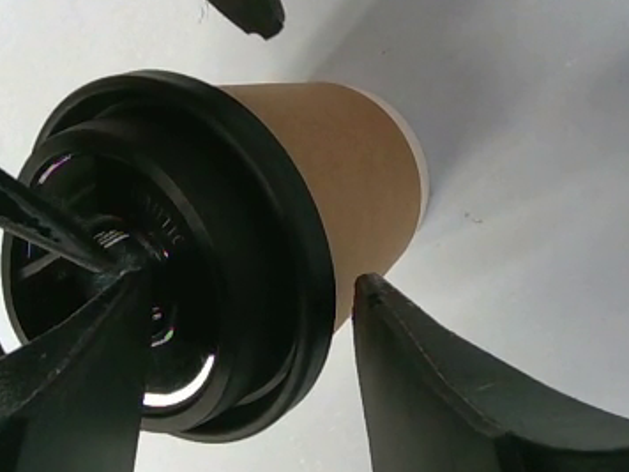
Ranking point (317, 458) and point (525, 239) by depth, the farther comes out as point (317, 458).
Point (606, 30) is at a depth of 0.18 meters.
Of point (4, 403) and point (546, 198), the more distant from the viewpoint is point (546, 198).
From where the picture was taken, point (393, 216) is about 0.19 meters away.
